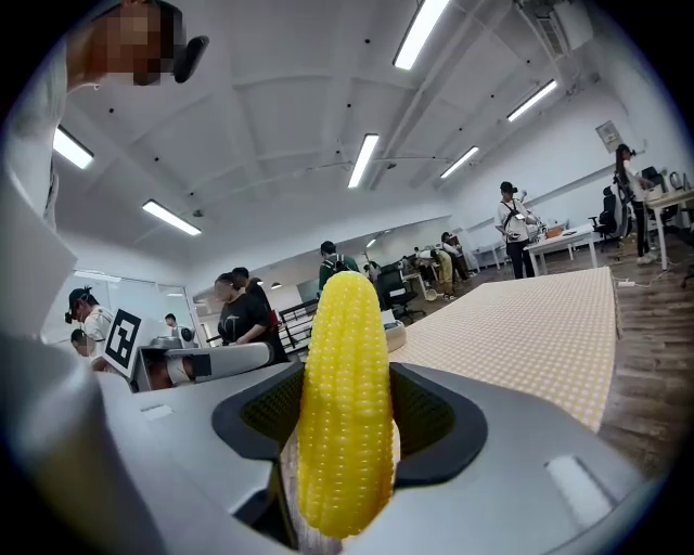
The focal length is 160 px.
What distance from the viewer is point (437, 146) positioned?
2970mm

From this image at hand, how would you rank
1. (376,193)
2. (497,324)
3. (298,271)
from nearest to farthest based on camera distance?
(497,324), (376,193), (298,271)

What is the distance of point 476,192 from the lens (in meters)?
3.71

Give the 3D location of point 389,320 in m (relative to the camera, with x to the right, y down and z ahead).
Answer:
(0.188, 0.179, 0.706)

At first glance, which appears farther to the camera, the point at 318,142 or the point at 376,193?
the point at 376,193

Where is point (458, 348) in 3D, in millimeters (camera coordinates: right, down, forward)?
(351, 217, 442)

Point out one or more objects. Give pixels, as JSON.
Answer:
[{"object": "corn cob", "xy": [344, 400]}]

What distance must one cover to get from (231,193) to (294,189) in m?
1.76

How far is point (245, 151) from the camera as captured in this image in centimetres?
204.8

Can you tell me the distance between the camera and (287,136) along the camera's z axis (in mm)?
2135

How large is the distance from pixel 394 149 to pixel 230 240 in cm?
415.3

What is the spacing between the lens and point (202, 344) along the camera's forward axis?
285.8cm

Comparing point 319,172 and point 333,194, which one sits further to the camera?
point 333,194

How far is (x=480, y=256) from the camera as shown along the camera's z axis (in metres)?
4.23

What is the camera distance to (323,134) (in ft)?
7.55

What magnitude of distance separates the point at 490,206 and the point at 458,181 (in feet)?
4.33

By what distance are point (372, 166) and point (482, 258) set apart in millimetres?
4170

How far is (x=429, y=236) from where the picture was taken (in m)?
5.63
